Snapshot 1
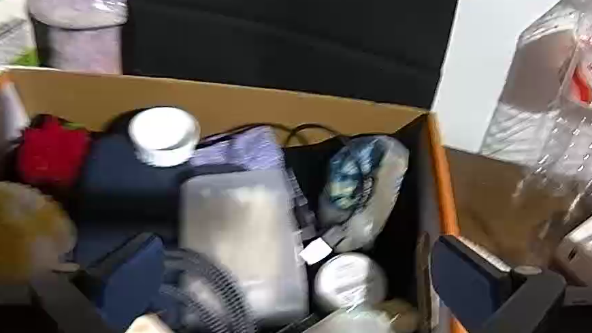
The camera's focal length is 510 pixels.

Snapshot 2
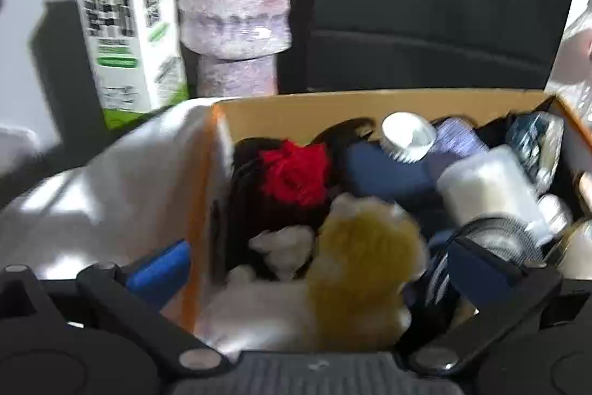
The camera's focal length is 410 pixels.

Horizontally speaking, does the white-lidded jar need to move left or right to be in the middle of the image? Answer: left
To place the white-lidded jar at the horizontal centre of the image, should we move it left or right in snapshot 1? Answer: right
